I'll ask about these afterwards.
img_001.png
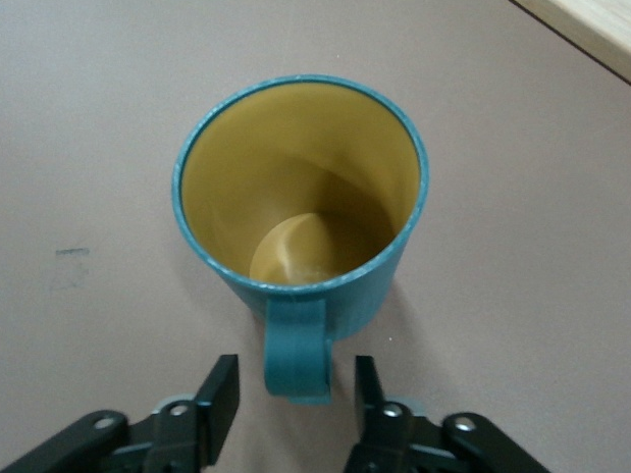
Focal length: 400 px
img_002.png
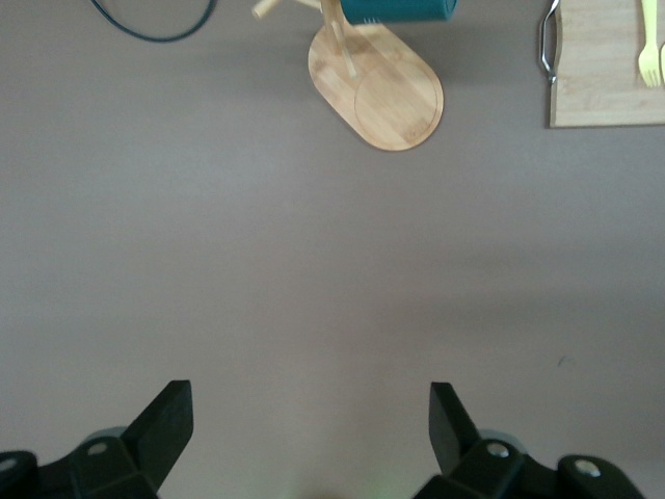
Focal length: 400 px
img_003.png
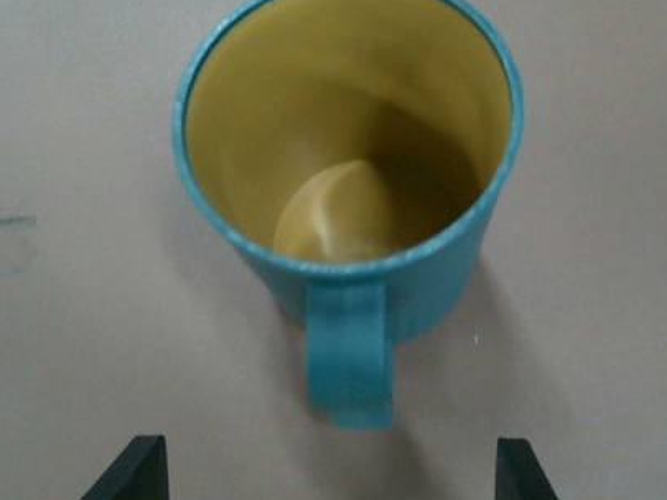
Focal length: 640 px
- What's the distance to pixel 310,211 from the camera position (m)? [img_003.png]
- 0.245 m.
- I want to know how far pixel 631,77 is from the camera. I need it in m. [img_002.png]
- 0.564 m.
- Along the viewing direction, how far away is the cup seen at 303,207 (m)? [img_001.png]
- 0.222 m.
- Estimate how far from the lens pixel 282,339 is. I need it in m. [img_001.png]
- 0.112 m.
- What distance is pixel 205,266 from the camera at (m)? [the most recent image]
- 0.243 m.
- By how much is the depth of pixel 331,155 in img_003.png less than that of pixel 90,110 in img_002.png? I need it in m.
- 0.376 m.
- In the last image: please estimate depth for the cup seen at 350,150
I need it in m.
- 0.241 m.
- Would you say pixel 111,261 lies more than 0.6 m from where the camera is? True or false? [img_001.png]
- False.
